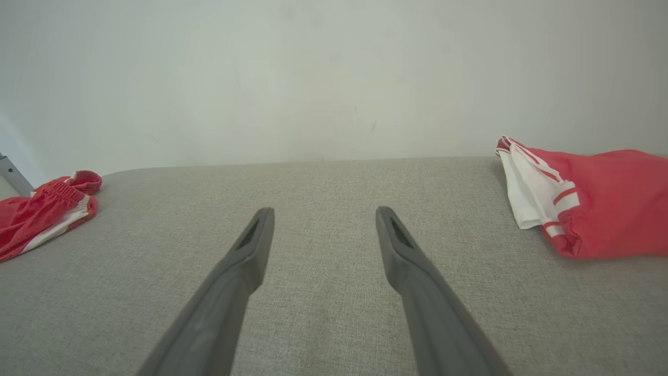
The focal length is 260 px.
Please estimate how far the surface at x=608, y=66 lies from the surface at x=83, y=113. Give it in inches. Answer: 42.6 inches
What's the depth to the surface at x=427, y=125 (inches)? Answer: 18.1 inches
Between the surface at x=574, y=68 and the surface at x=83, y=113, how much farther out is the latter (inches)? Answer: 10.6 inches
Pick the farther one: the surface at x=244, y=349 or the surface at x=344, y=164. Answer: the surface at x=344, y=164
